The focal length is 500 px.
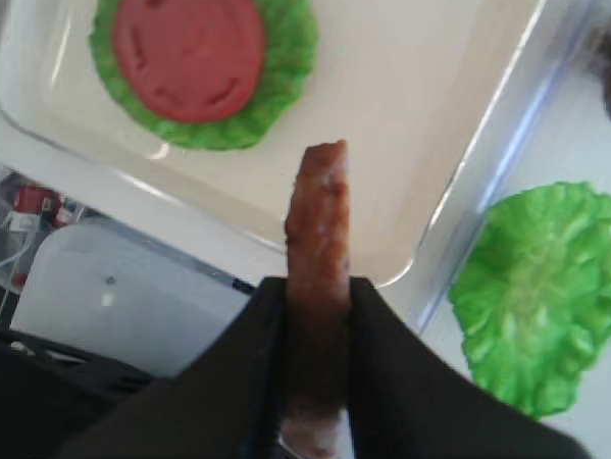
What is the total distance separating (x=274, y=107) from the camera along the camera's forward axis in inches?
10.24

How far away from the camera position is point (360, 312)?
99mm

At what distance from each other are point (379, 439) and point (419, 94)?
230mm

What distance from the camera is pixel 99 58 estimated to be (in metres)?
0.269

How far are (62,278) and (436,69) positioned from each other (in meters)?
0.501

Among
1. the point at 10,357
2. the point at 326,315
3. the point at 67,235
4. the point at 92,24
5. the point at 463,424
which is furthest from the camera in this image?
the point at 67,235

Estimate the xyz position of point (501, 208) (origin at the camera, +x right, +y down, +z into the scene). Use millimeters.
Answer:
(106, -11, 267)

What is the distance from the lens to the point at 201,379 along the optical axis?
0.248ft

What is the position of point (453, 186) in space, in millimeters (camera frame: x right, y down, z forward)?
(83, -24, 276)

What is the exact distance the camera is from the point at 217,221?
0.293m

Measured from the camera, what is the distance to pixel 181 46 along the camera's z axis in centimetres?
25.6

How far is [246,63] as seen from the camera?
25.1 centimetres

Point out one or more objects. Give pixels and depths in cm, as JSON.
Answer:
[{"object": "brown meat patty", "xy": [318, 225], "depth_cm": 10.4}]

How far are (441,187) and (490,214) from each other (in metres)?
0.030

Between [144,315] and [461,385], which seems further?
[144,315]

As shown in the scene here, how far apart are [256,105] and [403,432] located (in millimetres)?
224

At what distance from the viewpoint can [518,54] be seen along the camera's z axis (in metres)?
0.254

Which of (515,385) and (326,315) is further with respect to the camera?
(515,385)
